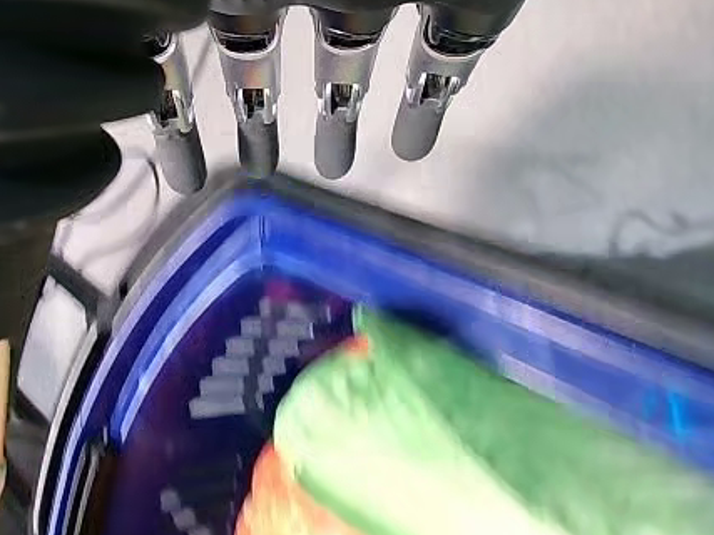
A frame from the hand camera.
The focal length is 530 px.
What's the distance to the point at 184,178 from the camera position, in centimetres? 16.6 centimetres
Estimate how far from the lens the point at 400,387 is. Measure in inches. 7.7 inches
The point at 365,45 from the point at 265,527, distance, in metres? 0.216 metres
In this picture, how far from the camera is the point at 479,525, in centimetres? 18.0 centimetres
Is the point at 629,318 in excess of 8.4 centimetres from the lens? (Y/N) Y
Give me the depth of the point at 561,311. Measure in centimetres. 19.4 centimetres
